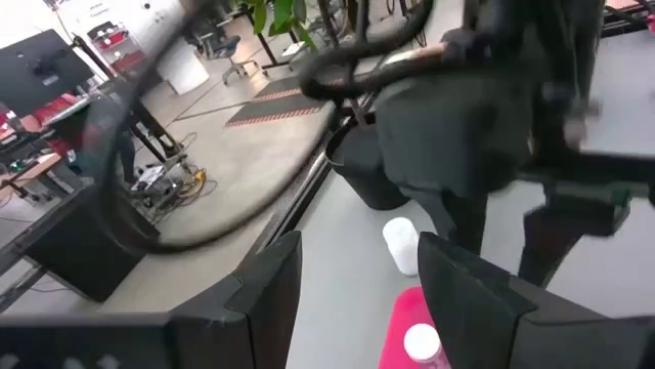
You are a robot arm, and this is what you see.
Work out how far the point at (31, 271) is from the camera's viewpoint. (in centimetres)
The depth is 267.9 centimeters.

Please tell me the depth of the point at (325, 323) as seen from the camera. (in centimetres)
The camera is 36.1 centimeters from the point at (325, 323).

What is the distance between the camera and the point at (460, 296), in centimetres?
The depth is 7.7 centimeters.

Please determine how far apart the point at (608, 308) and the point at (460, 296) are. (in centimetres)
roughly 27.5 centimeters

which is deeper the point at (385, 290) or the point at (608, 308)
Probably the point at (385, 290).

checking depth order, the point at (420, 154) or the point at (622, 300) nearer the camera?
The point at (420, 154).

